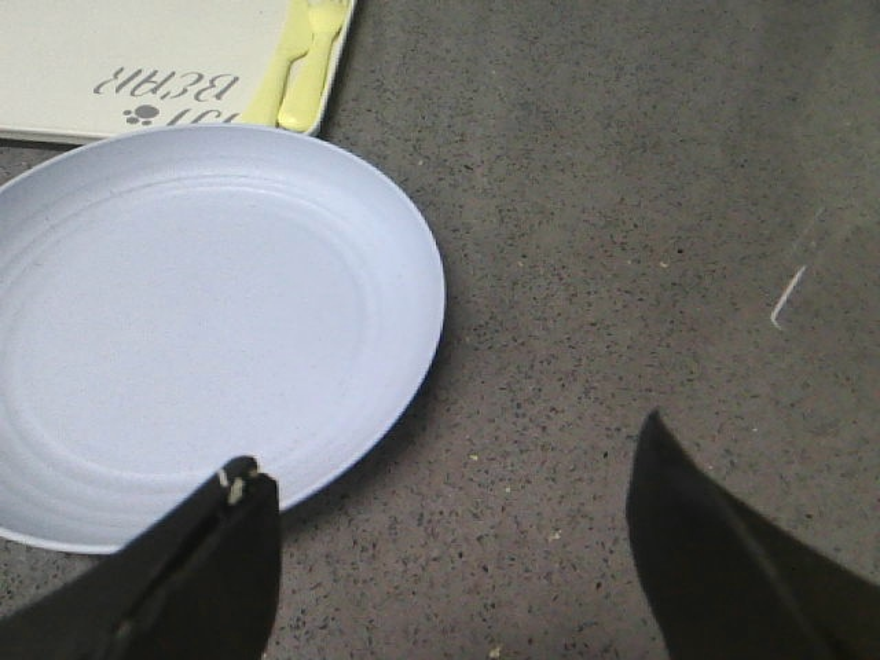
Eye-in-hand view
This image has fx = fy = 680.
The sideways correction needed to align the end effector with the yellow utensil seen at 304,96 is 84 millimeters left.
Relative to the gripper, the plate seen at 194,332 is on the left.
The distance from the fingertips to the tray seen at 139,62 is 417 millimeters.
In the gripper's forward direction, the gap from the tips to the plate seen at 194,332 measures 187 millimeters.
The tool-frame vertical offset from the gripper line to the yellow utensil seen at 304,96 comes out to 50 millimeters up.
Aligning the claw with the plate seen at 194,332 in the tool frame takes 114 millimeters left and 45 millimeters down.
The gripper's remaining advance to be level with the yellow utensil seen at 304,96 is 329 millimeters.
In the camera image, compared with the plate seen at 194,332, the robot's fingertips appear lower.
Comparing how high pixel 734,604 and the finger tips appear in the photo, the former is lower.
